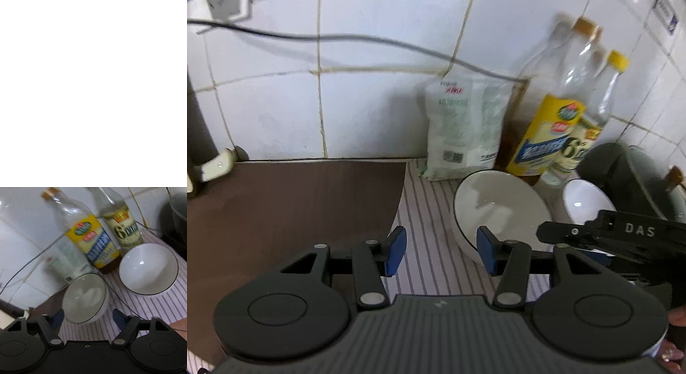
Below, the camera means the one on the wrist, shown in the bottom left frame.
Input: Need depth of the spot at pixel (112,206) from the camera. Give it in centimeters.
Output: 19 cm
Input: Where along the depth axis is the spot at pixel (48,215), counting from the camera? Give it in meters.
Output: 0.22 m
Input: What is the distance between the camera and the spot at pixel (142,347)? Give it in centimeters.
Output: 5 cm
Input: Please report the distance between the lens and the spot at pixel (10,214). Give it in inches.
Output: 7 in
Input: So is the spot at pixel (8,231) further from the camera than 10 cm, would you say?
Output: yes
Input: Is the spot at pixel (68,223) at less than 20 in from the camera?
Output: yes
